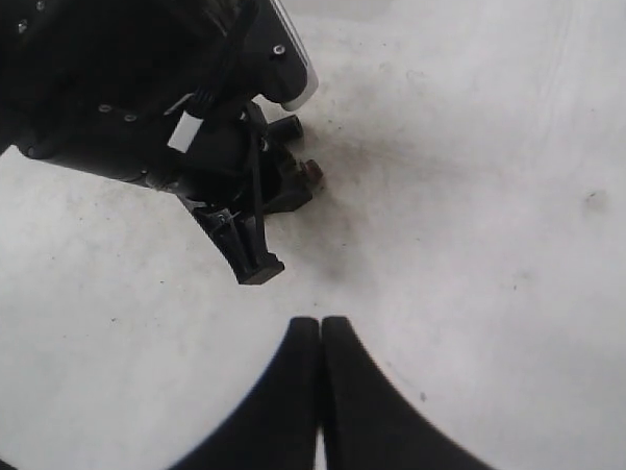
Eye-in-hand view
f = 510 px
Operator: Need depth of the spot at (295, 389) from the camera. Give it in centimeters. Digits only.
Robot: 8.5
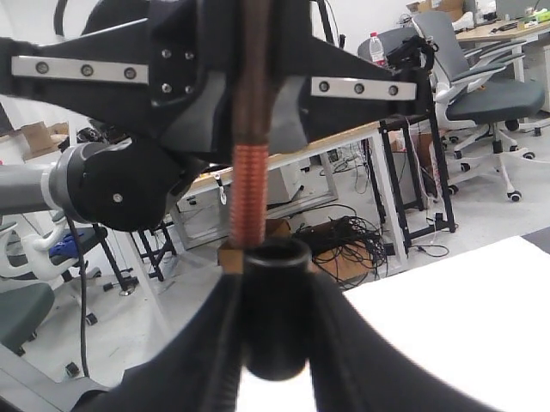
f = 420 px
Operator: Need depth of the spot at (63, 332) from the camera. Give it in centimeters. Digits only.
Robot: 243.4
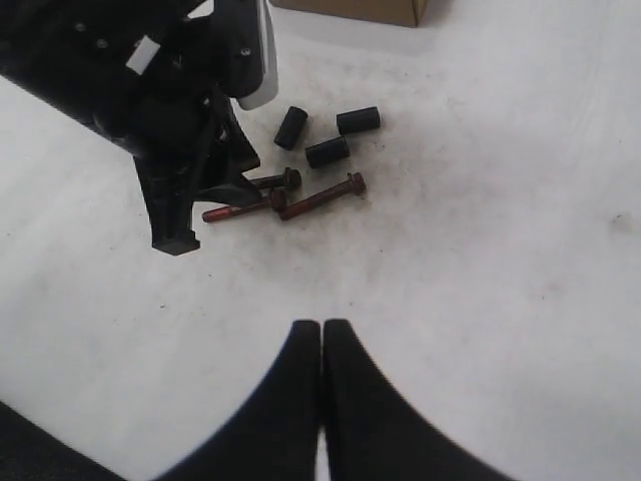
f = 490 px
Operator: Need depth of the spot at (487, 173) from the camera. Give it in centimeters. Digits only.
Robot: 37.0
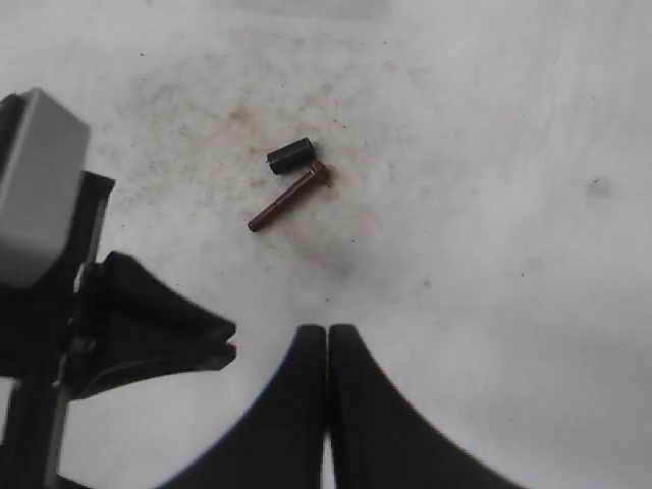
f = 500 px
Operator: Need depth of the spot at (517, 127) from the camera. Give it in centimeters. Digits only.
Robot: 34.2
